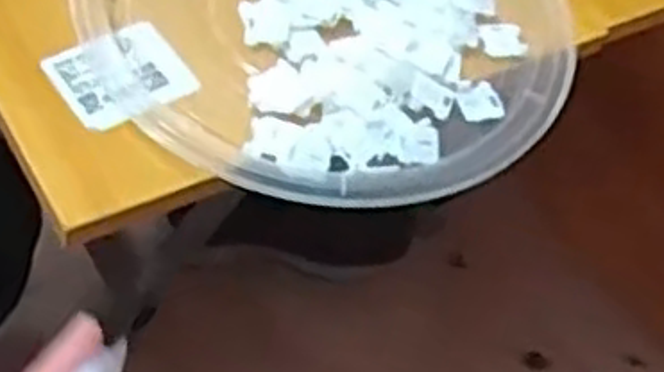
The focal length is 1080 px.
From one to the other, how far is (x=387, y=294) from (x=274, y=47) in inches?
22.85

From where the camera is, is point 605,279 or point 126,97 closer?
point 126,97

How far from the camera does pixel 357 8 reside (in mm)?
529

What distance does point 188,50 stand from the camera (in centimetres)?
50.8

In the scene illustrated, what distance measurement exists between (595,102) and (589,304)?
19.6 cm

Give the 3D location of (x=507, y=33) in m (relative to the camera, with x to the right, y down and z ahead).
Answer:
(0.085, -0.075, 0.547)

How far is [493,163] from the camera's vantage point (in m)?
0.49

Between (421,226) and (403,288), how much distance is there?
64 mm

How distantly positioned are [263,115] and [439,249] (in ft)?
1.98

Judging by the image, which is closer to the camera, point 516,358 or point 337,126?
point 337,126

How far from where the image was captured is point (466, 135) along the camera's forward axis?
0.50m

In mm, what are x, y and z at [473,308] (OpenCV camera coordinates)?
(137, 120, 1072)

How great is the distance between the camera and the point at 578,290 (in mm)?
1072

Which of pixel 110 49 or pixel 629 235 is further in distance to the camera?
pixel 629 235

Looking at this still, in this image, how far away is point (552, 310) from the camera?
1073mm

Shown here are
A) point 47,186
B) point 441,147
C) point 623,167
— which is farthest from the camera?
point 623,167

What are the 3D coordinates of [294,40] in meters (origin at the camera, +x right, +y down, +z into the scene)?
(-0.018, -0.069, 0.515)

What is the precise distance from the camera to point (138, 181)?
45.8 centimetres

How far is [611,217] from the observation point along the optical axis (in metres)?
1.05

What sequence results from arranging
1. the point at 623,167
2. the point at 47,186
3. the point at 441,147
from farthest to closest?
1. the point at 623,167
2. the point at 441,147
3. the point at 47,186

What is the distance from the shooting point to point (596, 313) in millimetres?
1069

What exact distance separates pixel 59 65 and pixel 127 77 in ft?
0.11

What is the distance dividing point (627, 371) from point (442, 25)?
0.62 meters
